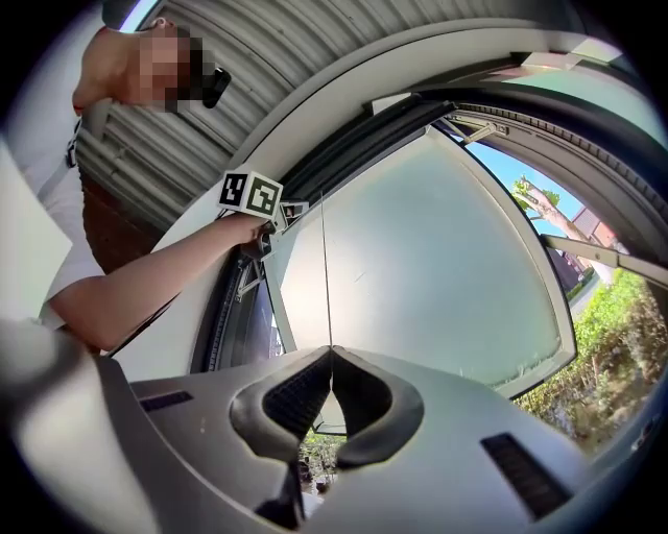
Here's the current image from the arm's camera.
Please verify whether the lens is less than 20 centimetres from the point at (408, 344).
No.
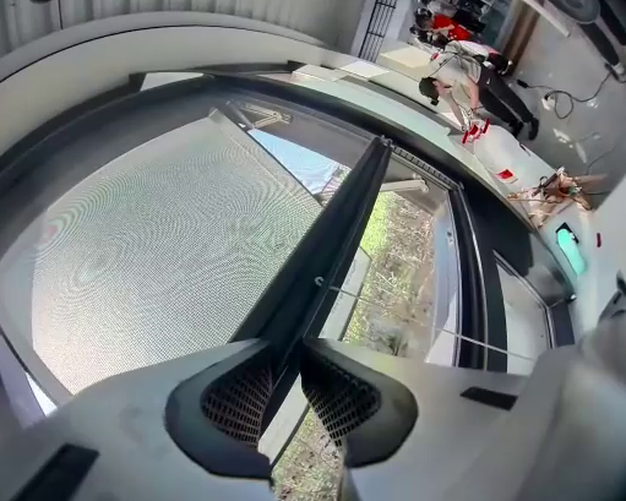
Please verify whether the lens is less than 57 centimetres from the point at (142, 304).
Yes.
